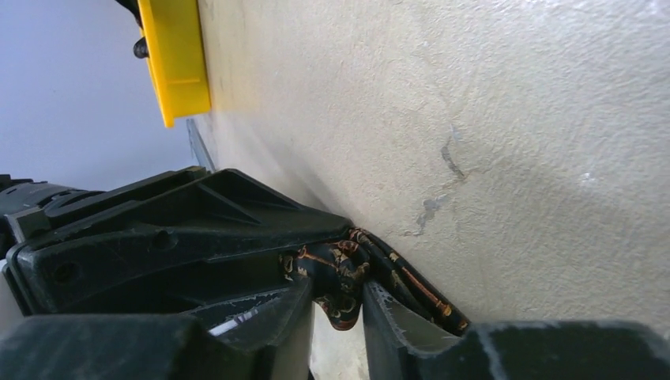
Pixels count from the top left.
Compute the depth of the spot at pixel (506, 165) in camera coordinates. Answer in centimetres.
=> 8.7 centimetres
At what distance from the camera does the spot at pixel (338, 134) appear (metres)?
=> 0.163 metres
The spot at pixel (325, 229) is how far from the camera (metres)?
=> 0.156 metres
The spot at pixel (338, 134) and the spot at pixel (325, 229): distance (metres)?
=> 0.045 metres
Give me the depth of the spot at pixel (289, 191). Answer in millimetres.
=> 248 millimetres
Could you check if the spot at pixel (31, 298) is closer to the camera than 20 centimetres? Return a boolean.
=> true
